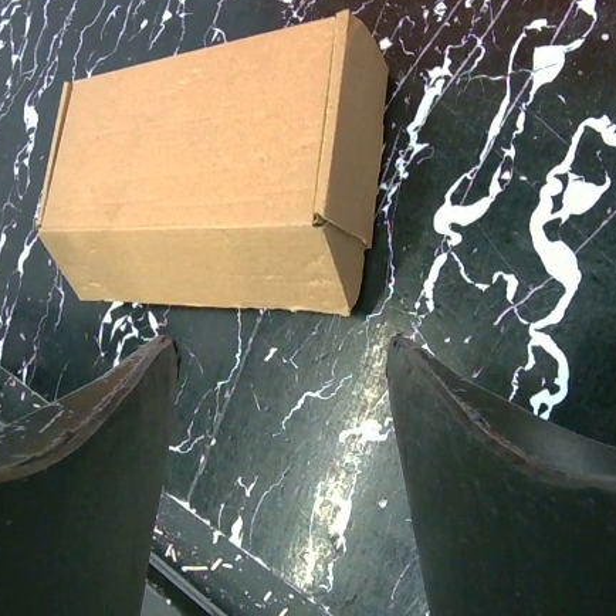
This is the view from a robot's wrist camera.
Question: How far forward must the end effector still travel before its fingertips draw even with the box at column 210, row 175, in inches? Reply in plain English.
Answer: Looking down the gripper's axis, the fingertips are behind the box by 5 inches.

